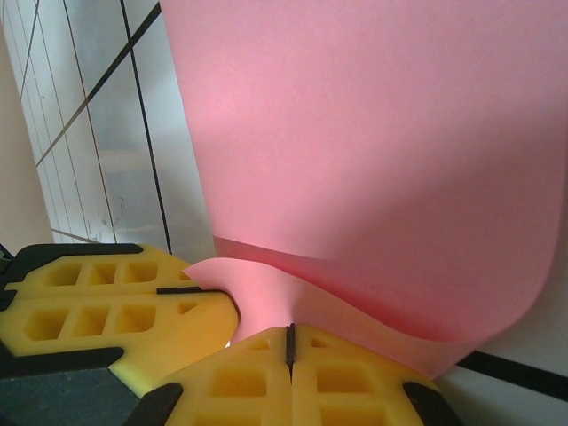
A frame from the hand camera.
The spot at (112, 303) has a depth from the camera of 105 millimetres.
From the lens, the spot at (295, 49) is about 76 millimetres away.
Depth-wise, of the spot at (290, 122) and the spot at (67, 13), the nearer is the spot at (290, 122).
